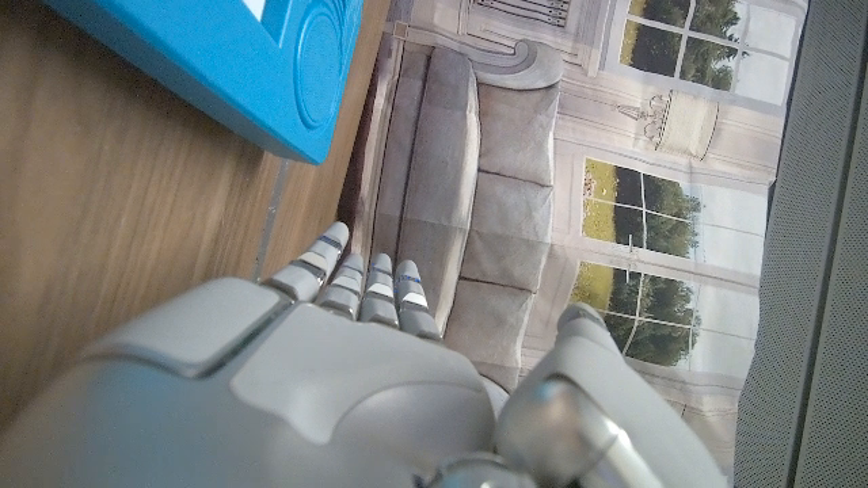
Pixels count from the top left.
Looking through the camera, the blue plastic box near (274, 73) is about 15.1 cm away.
